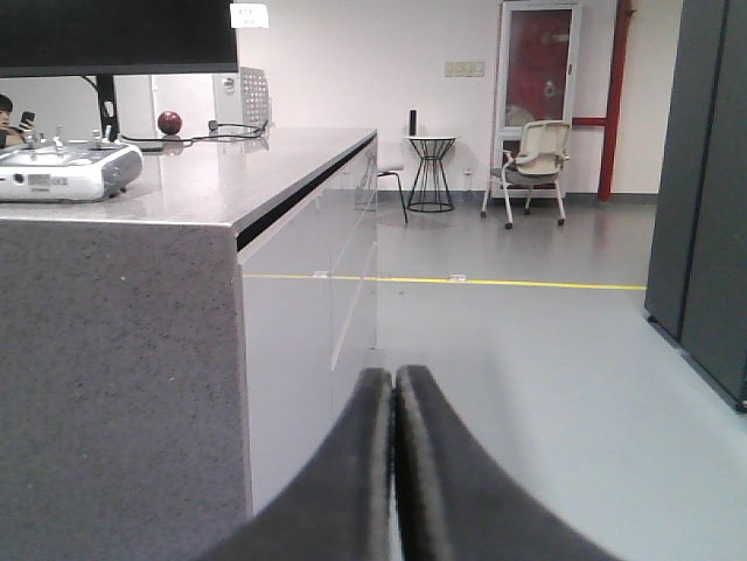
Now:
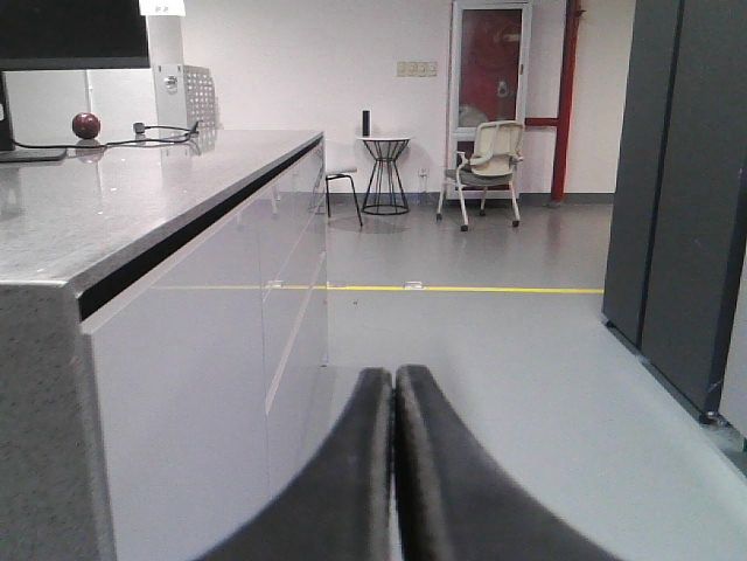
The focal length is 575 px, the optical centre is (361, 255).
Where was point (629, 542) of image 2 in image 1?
[658, 511]
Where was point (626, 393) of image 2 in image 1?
[663, 382]
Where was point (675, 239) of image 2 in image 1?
[715, 234]
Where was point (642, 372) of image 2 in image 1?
[682, 364]
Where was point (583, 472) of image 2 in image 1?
[617, 450]
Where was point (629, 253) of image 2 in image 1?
[671, 249]
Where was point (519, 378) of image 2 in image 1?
[559, 365]
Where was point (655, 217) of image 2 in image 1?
[697, 214]
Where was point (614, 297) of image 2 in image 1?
[656, 293]
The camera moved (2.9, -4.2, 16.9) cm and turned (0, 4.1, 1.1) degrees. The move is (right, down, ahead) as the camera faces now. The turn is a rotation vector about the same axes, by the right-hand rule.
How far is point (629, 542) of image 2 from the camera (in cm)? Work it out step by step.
Match in image 1: (658, 511)
Lens distortion: small
Corrected for the turn = (658, 511) rotated by (0, -4.1, -1.1) degrees = (612, 497)
Parallax in y = 497 - 542 = -45 px
Pixels from centre = 497 - 255 = 242 px
Depth = (focal length * move down - pixels from centre * move ahead) / parallax = (575 * (-4.2) - 242 * 16.9) / (-45) = (-2415 - 4089.8) / (-45) = -6504.8 / (-45) = 144.6 cm
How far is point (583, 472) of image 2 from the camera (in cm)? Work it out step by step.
Match in image 1: (617, 450)
Lens distortion: small
Corrected for the turn = (617, 450) rotated by (0, -4.1, -1.1) degrees = (573, 440)
Parallax in y = 440 - 472 = -32 px
Pixels from centre = 440 - 255 = 185 px
Depth = (focal length * move down - pixels from centre * move ahead) / parallax = (575 * (-4.2) - 185 * 16.9) / (-32) = (-2415 - 3126.5) / (-32) = -5541.5 / (-32) = 173.2 cm
